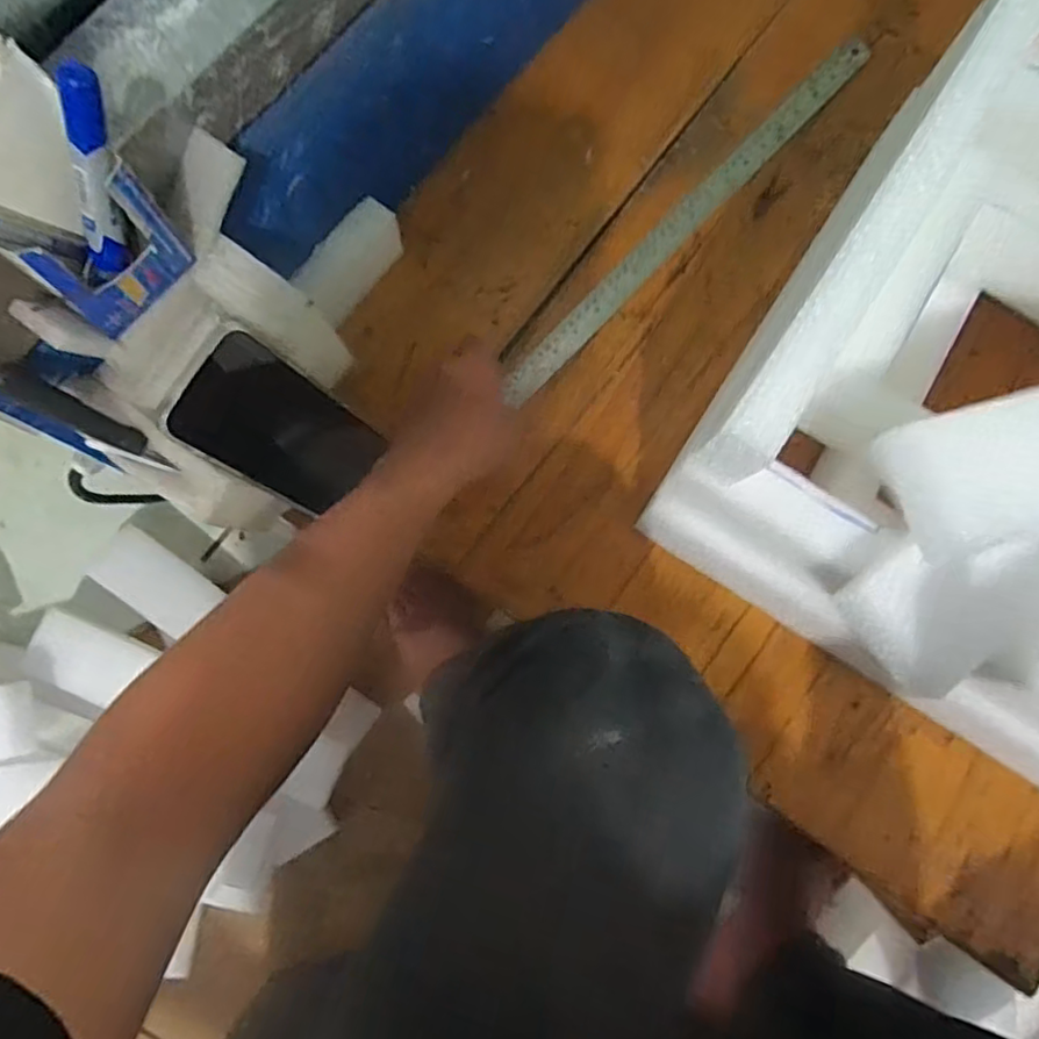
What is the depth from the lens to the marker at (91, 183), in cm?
32.9
